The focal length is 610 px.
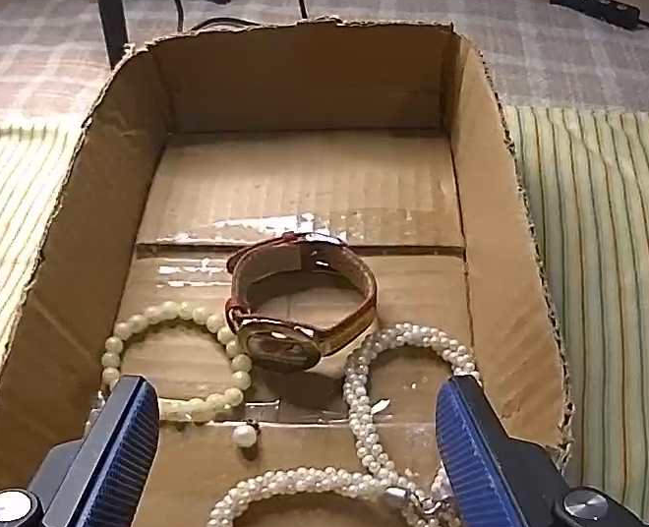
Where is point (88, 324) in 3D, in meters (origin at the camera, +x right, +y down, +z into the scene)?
(-0.097, 0.026, 0.237)

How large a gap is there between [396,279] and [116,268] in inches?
4.90

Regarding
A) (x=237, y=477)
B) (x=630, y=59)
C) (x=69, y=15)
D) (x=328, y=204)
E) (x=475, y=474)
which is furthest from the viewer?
(x=69, y=15)

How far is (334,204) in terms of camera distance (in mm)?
285

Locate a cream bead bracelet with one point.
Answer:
(174,356)

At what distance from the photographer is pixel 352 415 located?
0.22 metres

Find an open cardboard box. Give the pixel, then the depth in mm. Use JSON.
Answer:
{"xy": [527, 266], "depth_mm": 197}

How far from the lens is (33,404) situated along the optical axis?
0.639 ft

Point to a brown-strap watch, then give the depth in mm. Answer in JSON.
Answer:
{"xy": [306, 301], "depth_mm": 259}

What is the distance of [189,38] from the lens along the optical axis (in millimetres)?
280

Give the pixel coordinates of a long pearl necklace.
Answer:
[360,523]

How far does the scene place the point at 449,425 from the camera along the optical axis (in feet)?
0.36

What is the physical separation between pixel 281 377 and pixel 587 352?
0.417ft

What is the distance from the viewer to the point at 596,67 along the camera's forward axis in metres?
0.35

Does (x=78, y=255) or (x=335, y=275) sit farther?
(x=335, y=275)

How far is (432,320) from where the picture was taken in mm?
250

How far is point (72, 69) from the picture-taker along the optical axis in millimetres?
389

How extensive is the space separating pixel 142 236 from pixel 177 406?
0.306ft

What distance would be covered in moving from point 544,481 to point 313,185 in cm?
22.5

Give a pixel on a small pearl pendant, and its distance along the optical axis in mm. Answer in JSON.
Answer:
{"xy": [247, 436], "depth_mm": 217}

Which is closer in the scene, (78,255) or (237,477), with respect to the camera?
(237,477)

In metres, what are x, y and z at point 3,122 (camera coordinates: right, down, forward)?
(-0.208, -0.090, 0.346)
